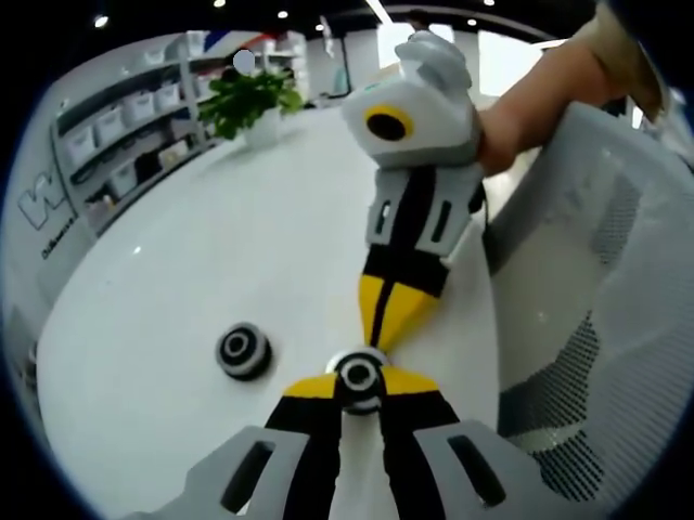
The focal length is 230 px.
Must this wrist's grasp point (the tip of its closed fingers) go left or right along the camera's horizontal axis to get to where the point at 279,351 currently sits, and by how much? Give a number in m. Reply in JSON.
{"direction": "left", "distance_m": 0.061}

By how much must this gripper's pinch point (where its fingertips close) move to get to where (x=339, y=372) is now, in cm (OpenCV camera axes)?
(-1.3, 0.4, 1.0)

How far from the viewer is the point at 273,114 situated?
1.998 feet

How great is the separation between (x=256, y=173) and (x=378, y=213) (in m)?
0.416

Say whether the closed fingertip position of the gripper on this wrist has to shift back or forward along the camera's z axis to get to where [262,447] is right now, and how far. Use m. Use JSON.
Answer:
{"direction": "back", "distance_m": 0.067}

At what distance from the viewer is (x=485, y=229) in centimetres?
23.4

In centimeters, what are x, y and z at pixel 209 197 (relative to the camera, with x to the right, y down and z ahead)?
(-30.9, -14.6, 40.4)

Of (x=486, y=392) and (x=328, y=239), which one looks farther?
(x=328, y=239)

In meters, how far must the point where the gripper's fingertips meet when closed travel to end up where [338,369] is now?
0.018

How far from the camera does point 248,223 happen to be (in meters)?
0.294

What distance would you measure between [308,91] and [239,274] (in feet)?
17.206

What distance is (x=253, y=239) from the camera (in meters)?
0.265

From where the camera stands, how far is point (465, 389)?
123 mm

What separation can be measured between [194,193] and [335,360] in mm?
563

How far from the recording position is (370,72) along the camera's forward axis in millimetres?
3559

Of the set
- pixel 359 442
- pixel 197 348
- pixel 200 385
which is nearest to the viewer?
pixel 359 442

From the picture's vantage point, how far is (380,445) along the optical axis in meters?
0.106

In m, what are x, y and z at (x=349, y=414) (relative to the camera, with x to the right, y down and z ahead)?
(-0.004, 0.091, 0.121)

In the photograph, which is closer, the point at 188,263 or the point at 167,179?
the point at 188,263

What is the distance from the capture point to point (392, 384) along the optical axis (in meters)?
0.093

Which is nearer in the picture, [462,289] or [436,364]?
[436,364]

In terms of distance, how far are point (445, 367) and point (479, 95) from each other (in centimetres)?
559.0

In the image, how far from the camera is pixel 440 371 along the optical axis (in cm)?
13.5

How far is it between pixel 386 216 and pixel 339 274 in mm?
78

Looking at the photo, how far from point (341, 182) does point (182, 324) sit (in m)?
0.296

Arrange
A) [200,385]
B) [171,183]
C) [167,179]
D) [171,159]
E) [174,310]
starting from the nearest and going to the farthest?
[200,385], [174,310], [171,183], [167,179], [171,159]

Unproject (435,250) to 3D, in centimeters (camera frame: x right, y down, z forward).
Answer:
(4.7, -0.9, 13.0)
